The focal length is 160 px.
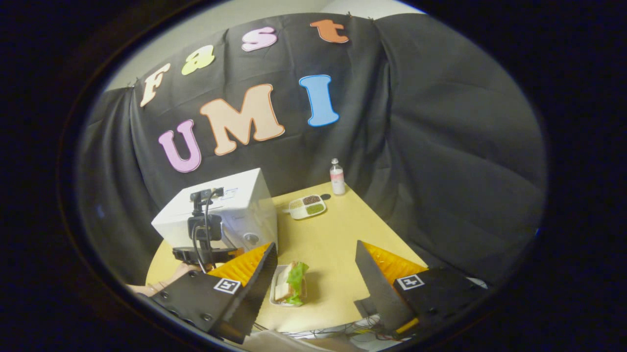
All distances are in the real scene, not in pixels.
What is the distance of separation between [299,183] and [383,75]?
0.878m

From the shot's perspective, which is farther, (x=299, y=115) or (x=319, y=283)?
(x=299, y=115)

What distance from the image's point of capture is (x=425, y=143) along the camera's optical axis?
599 millimetres

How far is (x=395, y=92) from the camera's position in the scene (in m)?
0.642

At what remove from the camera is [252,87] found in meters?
0.571

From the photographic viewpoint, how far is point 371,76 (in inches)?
24.46

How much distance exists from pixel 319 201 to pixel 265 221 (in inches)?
12.18

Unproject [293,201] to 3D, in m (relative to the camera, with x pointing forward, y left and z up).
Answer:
(0.747, 0.097, -0.115)

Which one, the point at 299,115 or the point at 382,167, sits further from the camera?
the point at 382,167

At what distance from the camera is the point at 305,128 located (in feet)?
2.384

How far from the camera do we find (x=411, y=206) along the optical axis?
81.8 centimetres

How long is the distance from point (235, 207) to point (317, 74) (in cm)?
74.2

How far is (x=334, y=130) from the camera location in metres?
0.758

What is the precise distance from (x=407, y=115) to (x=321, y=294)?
36.21 inches

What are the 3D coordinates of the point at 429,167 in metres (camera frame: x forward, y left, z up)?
(0.617, -0.571, 0.069)

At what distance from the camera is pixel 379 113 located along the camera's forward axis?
0.745 meters

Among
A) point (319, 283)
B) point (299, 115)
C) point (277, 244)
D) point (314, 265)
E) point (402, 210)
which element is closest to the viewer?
point (319, 283)
